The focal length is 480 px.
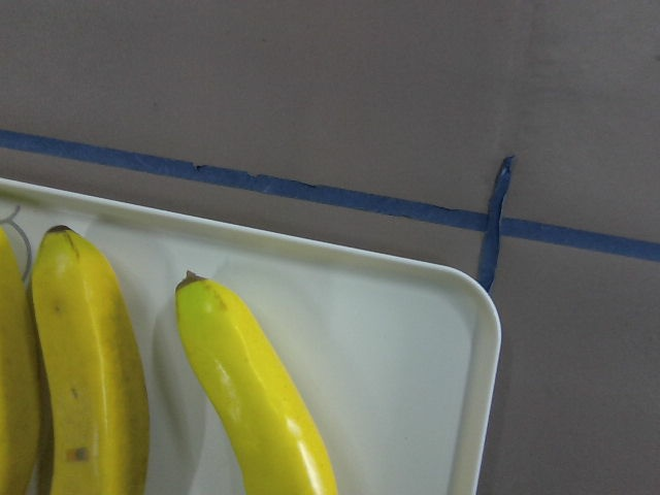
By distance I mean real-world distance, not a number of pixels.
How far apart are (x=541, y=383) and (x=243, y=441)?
0.153 meters

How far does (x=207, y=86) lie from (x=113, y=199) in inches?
3.14

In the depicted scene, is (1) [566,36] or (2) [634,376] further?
(1) [566,36]

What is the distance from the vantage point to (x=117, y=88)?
263 millimetres

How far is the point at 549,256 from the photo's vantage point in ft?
0.834

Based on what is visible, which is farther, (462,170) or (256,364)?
(462,170)

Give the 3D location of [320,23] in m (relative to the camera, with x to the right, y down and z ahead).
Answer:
(-0.006, -0.127, 0.268)

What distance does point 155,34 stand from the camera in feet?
0.874

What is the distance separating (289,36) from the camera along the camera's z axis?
0.876 ft

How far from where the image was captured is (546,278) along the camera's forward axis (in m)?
0.253

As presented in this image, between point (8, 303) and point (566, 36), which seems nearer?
point (8, 303)

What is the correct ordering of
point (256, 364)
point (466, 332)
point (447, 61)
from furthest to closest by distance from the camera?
1. point (447, 61)
2. point (466, 332)
3. point (256, 364)

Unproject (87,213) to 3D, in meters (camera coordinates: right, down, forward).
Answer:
(-0.129, -0.019, 0.253)

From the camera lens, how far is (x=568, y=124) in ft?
0.861

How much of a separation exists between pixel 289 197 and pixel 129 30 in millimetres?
131

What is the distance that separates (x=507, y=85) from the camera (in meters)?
0.265

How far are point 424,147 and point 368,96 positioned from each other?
4.2 cm

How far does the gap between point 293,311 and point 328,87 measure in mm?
124

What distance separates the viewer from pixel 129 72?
264 mm

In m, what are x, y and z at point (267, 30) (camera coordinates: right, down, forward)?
(-0.035, -0.123, 0.267)

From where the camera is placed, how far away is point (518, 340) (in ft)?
0.816

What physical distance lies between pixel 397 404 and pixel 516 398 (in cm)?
6.1

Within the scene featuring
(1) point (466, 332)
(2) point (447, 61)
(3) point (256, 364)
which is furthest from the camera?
(2) point (447, 61)
